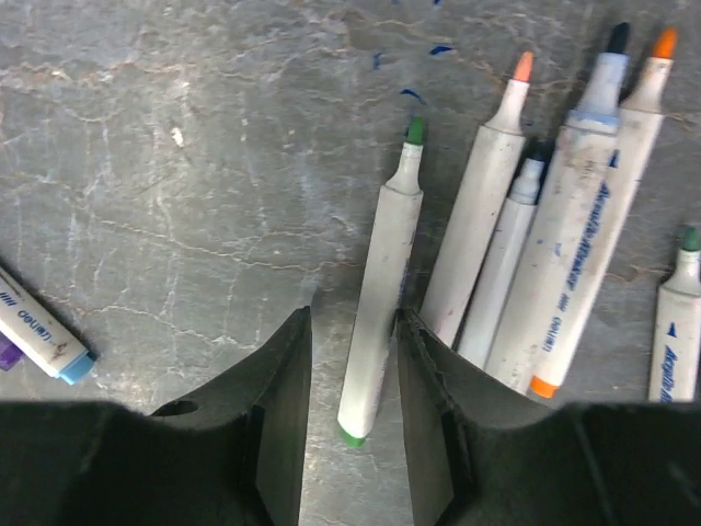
### Quick one: depth of pixel 379,406 (inches)? Leave out the unit.
6.8

### What distance is pixel 102,39 from the camera at (inches)? Leave out the unit.
5.1

### Please give distance of pixel 284,435 from pixel 199,198. Give it in inches. Leave out the unit.
3.3

